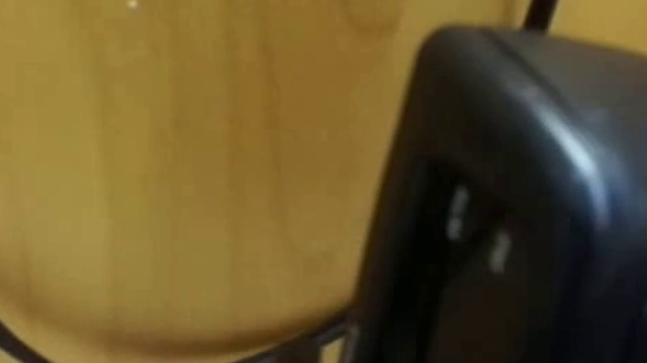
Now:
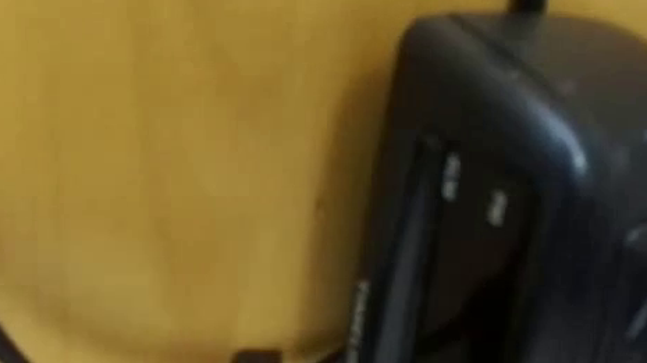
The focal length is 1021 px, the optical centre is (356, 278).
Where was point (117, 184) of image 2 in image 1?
[203, 337]
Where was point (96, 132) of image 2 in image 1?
[193, 303]
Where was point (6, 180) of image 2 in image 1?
[127, 340]
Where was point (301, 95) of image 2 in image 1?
[337, 267]
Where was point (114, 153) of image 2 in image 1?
[204, 316]
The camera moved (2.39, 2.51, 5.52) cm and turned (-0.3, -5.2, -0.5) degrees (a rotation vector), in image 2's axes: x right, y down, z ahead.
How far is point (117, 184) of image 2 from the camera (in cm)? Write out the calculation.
Match in image 1: (203, 337)
Lens distortion: small
Corrected for the turn = (203, 337) rotated by (0.3, 5.2, 0.5) degrees = (296, 330)
Shift in x = 296 - 117 = 179 px
Pixels from centre = 296 - 356 = -60 px
Depth = (focal length × move right - pixels from centre × move ahead) / shift = (1021 × 2.39 - (-60) × 5.52) / 179 = (2440.19 - (-331.2)) / 179 = 2771.39 / 179 = 15.5 cm
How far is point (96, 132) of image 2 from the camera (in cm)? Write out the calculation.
Match in image 1: (193, 303)
Lens distortion: small
Corrected for the turn = (193, 303) rotated by (0.3, 5.2, 0.5) degrees = (287, 296)
Shift in x = 287 - 96 = 191 px
Pixels from centre = 287 - 356 = -69 px
Depth = (focal length × move right - pixels from centre × move ahead) / shift = (1021 × 2.39 - (-69) × 5.52) / 191 = (2440.19 - (-380.88)) / 191 = 2821.07 / 191 = 14.8 cm
